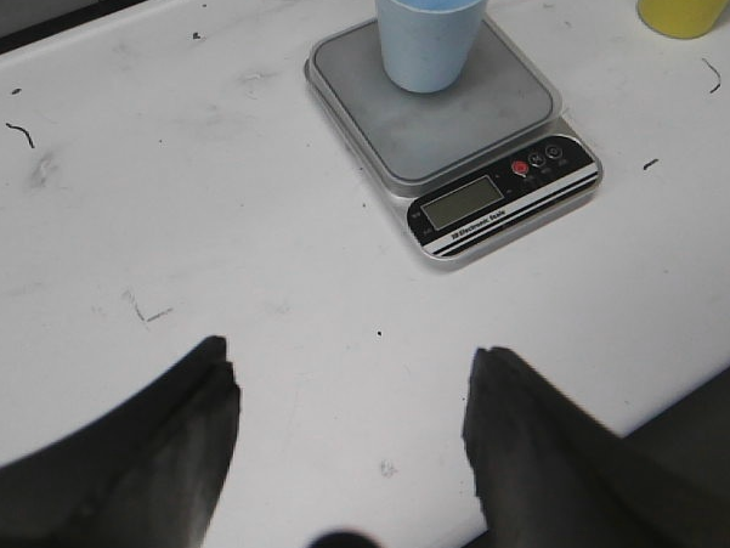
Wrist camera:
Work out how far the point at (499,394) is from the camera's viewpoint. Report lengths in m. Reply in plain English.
That's 0.107 m.
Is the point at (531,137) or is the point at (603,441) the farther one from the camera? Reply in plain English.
The point at (531,137) is the more distant one.
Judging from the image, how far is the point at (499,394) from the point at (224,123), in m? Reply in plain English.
That's roughly 0.397 m.
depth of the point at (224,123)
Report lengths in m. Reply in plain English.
Estimated at 0.454 m.
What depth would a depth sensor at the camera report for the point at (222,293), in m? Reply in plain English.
That's 0.395 m.
